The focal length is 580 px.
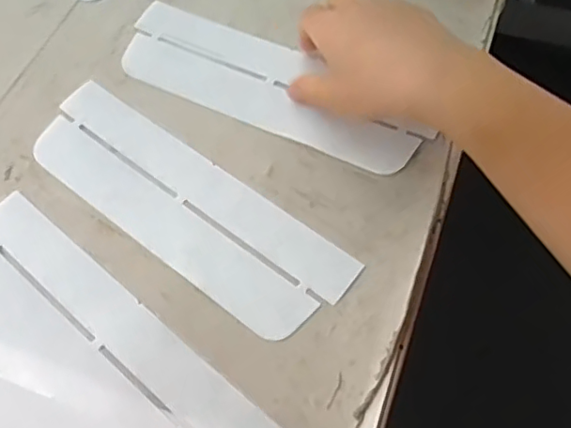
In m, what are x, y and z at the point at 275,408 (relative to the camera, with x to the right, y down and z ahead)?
(-0.005, 0.101, 0.302)

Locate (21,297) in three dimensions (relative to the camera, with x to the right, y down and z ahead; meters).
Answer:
(-0.154, 0.049, 0.334)

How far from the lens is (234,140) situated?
38.0 centimetres

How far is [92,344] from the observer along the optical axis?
0.320 meters

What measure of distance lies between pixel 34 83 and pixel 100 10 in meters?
0.077

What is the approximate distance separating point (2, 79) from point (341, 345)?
0.992 feet

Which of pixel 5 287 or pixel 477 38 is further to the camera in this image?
pixel 477 38

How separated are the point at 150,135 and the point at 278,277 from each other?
131 mm

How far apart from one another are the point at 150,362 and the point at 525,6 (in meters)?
1.400

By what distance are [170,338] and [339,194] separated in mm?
132

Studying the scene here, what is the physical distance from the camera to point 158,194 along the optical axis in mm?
363

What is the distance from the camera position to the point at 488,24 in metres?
0.417

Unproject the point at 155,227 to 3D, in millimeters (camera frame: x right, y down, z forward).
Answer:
(-79, 8, 352)

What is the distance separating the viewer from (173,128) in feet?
1.261

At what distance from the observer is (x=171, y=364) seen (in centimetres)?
31.3

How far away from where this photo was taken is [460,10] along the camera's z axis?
43.1 cm

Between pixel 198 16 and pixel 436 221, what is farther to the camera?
pixel 198 16

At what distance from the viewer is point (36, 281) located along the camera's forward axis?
1.111 ft

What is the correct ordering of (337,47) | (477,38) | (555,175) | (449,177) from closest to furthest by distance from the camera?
(555,175) → (337,47) → (449,177) → (477,38)

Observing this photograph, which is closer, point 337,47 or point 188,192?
point 337,47

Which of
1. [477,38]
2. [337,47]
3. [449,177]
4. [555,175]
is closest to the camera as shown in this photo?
[555,175]

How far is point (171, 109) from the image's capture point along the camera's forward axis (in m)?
0.392

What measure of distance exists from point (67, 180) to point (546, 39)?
1366 mm
